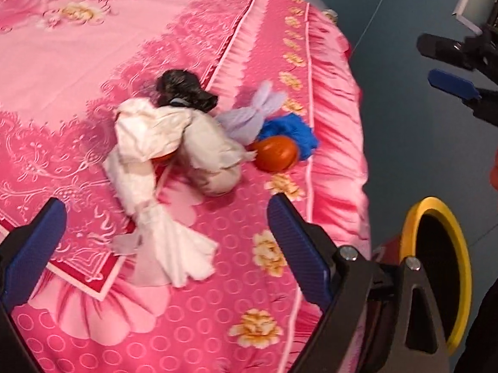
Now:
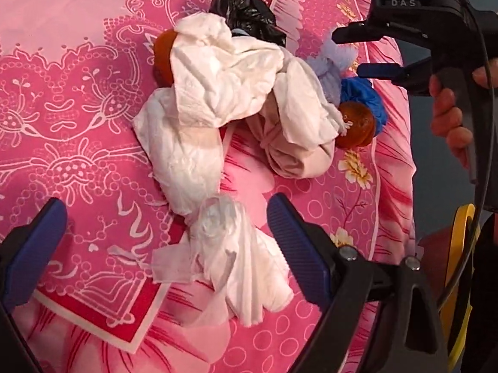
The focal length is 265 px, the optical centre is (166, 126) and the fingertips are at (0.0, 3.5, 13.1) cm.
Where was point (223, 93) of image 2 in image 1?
[145, 142]
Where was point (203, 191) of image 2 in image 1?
[141, 199]
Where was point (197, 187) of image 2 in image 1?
[137, 197]
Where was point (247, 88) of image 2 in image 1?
[162, 138]
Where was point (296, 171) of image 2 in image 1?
[206, 187]
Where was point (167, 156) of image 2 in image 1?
[120, 181]
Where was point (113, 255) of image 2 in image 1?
[90, 239]
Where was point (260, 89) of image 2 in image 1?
[171, 137]
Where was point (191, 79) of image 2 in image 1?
[126, 136]
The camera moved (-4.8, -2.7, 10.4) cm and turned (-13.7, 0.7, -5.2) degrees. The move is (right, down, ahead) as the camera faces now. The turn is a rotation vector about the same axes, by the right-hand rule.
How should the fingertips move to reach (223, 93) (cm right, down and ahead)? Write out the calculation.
Match in image 1: (145, 142)
Lens distortion: small
Corrected for the turn = (145, 142) rotated by (13.7, -0.7, 5.2) degrees = (143, 76)
Disparity in x = 143 - 223 = -80 px
Pixels from centre = 143 - 166 = -23 px
Depth = (focal length * move right - pixels from centre * move ahead) / disparity = (265 * (-4.8) - (-23) * 10.4) / (-80) = (-1272 - (-239.2)) / (-80) = -1032.8 / (-80) = 12.9 cm
Right of the camera = (x - centre x) * depth / focal length = (223 - 166) * 12.9 / 265 = 2.8 cm
Down from the camera = (y - centre y) * depth / focal length = (93 - 126) * 12.9 / 265 = -1.6 cm
From the fingertips = (right, down, depth) - fingertips = (2.8, -1.6, 12.9) - (0.0, 3.5, 13.1) = (2.8, -5.1, -0.2) cm
Between the fingers? no
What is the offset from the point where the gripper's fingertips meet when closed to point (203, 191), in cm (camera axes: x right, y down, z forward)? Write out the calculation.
Match in image 1: (141, 199)
Lens distortion: small
Corrected for the turn = (141, 199) rotated by (13.7, -0.7, 5.2) degrees = (135, 131)
Disparity in x = 135 - 203 = -68 px
Pixels from centre = 135 - 166 = -31 px
Depth = (focal length * move right - pixels from centre * move ahead) / disparity = (265 * (-4.8) - (-31) * 10.4) / (-68) = (-1272 - (-322.4)) / (-68) = -949.6 / (-68) = 14.0 cm
Right of the camera = (x - centre x) * depth / focal length = (203 - 166) * 14.0 / 265 = 2.0 cm
Down from the camera = (y - centre y) * depth / focal length = (191 - 126) * 14.0 / 265 = 3.4 cm
From the fingertips = (right, down, depth) - fingertips = (2.0, 3.4, 14.0) - (0.0, 3.5, 13.1) = (2.0, -0.1, 0.9) cm
Between the fingers? maybe
